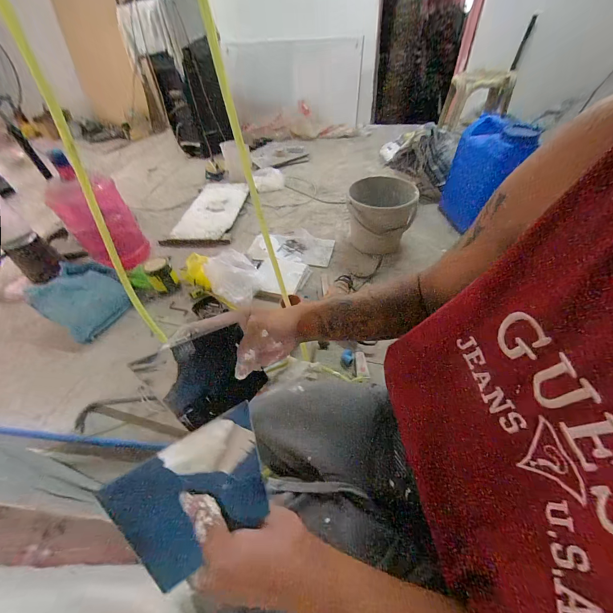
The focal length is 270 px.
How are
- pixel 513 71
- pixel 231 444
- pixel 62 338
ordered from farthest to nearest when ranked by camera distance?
pixel 513 71, pixel 62 338, pixel 231 444

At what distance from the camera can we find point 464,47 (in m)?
1.738

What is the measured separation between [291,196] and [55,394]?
1.339 meters

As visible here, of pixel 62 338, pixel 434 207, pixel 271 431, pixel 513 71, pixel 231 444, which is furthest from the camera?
pixel 513 71

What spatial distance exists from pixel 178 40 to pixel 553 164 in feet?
6.398

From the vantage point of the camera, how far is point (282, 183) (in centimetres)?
165.5

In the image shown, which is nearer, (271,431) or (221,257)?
(271,431)

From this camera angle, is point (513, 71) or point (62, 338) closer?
point (62, 338)

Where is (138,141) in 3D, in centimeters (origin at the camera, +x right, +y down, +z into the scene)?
(-133.5, -132.1, 215.4)

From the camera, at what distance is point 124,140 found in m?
2.110

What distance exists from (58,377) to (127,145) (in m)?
2.029

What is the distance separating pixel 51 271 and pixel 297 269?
111.0 centimetres

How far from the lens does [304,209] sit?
1473mm

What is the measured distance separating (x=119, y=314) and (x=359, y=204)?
1.011 metres

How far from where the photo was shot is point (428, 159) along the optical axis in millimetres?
1293

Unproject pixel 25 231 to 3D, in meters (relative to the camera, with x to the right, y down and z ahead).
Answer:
(-1.132, -0.304, 1.091)

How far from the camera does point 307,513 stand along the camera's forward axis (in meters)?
0.367

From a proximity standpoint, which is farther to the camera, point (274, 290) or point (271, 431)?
point (274, 290)

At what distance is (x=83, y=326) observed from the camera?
96.1cm

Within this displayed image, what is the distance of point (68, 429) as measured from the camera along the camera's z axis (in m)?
0.754

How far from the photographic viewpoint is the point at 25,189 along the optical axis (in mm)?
1588

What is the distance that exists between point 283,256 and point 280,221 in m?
0.269

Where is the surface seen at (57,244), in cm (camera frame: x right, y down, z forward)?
(-123.0, -31.1, 133.9)
